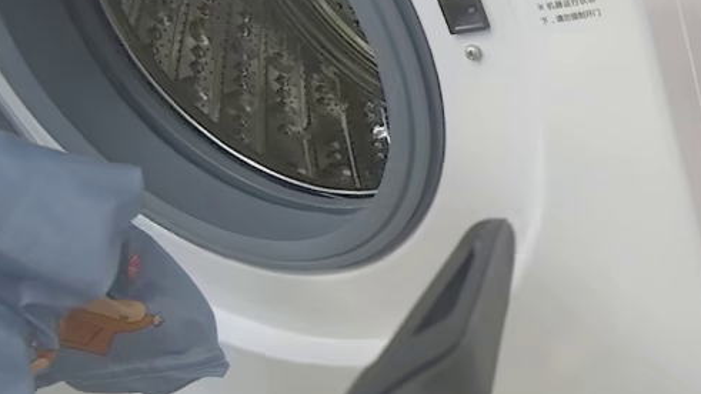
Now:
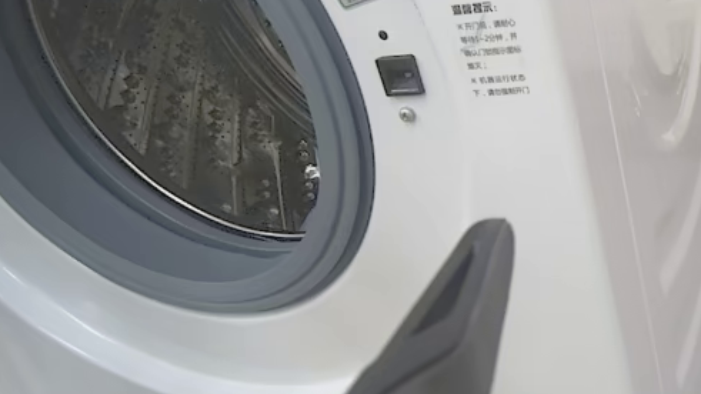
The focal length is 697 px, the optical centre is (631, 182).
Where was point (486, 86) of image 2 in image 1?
[554, 12]
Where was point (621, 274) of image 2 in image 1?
out of view
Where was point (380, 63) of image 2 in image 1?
out of view
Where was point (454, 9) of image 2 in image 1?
out of view
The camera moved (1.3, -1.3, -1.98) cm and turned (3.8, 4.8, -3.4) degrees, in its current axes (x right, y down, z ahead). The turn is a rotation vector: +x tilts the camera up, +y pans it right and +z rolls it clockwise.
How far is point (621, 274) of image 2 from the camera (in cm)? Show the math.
Same point in image 1: out of view, so can't triangulate
Estimated depth ≈ 40.3 cm
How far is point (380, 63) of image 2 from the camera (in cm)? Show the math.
Same point in image 1: out of view, so can't triangulate
Estimated depth ≈ 36.3 cm
